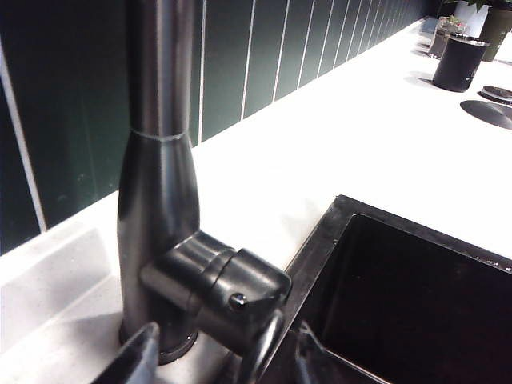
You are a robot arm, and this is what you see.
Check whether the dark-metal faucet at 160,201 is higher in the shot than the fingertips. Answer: yes
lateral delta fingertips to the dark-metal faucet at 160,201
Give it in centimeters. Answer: left: 3.7 centimeters
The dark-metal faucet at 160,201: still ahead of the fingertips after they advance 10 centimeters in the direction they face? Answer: no
